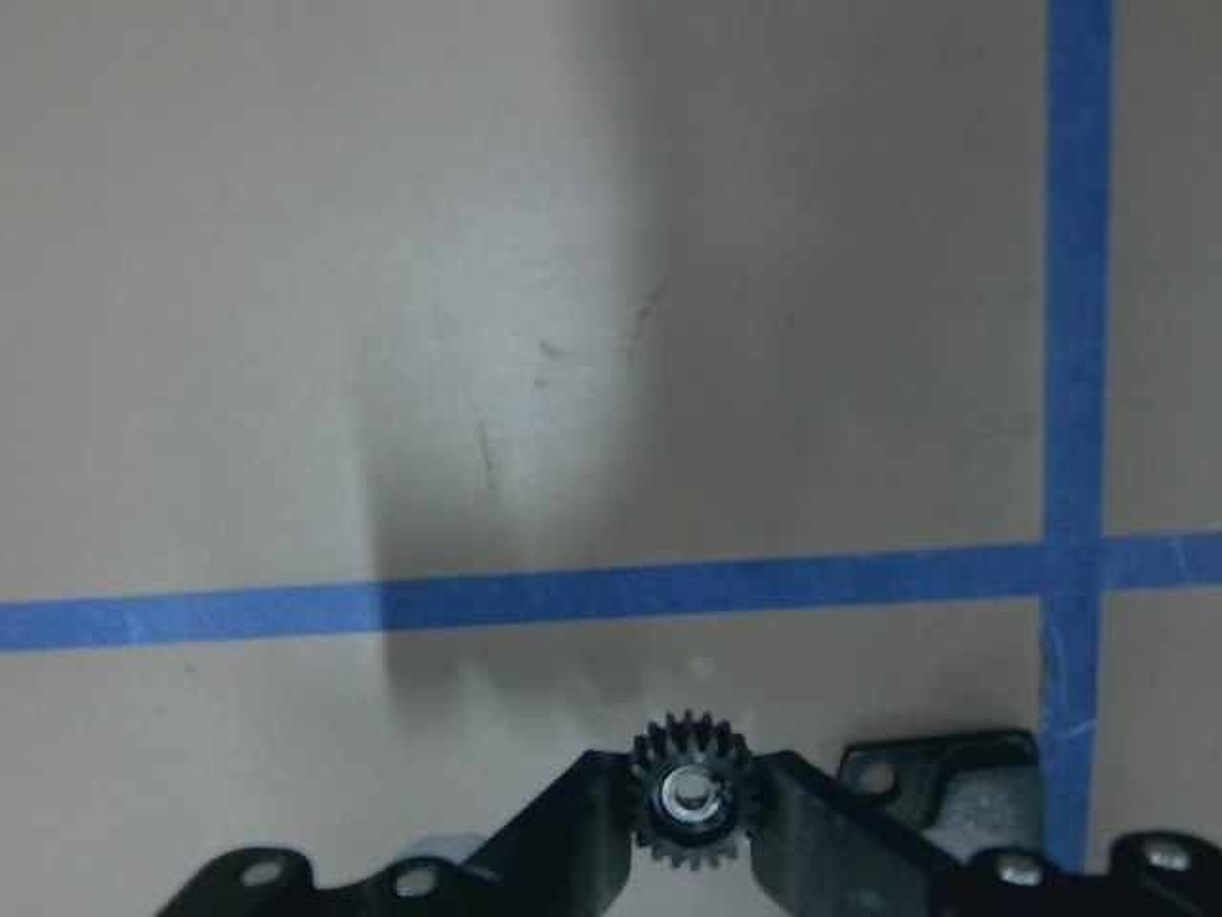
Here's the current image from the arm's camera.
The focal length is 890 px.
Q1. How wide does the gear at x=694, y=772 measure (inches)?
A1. Roughly 0.7 in

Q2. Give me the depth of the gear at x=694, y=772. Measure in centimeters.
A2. Roughly 13.8 cm

